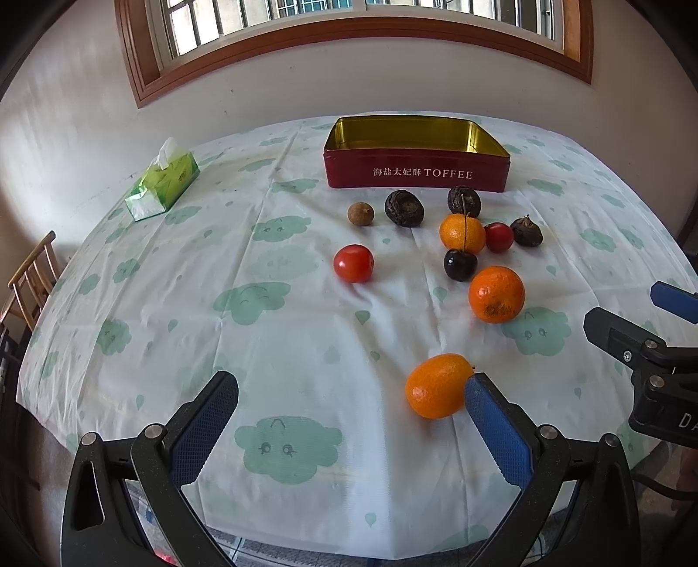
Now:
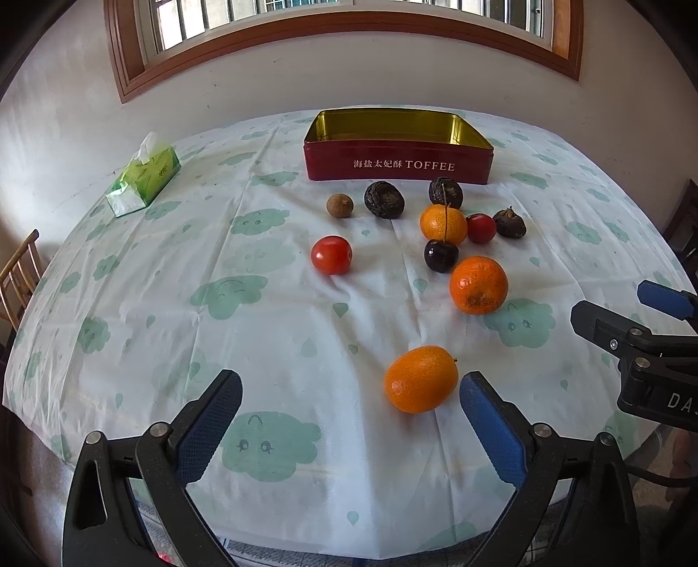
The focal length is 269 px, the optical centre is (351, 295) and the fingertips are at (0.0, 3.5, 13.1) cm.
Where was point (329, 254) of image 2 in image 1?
[351, 263]
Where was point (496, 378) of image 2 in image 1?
[510, 385]
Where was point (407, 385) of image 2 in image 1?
[427, 392]
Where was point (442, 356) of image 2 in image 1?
[461, 364]
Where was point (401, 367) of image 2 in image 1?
[421, 374]
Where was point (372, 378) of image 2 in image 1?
[394, 385]
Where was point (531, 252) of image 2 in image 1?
[548, 261]
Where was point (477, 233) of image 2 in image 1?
[495, 242]
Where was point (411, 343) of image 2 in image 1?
[431, 351]
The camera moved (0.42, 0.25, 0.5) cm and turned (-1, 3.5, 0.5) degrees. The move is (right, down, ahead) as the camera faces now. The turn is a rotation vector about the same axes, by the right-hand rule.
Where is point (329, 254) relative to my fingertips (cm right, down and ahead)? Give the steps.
Match in image 1: (351, 263)
Lens distortion: small
Corrected for the turn = (351, 263) rotated by (1, -3.5, -0.5) degrees = (334, 258)
Parallax in x = 334 - 329 = 5 px, too small to triangulate
Depth ≈ 19.4 cm
Right of the camera = (x - centre x) * depth / focal length = (329 - 351) * 19.4 / 269 = -1.6 cm
Down from the camera = (y - centre y) * depth / focal length = (254 - 295) * 19.4 / 269 = -3.0 cm
Offset = (right, down, depth) - fingertips = (-1.6, -3.0, 19.4) - (0.0, 3.5, 13.1) = (-1.6, -6.5, 6.3) cm
Would closing now pinch that exact spot? no
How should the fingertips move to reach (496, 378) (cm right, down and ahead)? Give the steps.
Match in image 1: (510, 385)
Lens distortion: too large to triangulate
Depth ≈ 15.2 cm
Right of the camera ≈ 9.5 cm
Down from the camera ≈ 5.5 cm
Offset = (right, down, depth) - fingertips = (9.5, 5.5, 15.2) - (0.0, 3.5, 13.1) = (9.5, 2.0, 2.1) cm
Would closing now pinch that exact spot? no
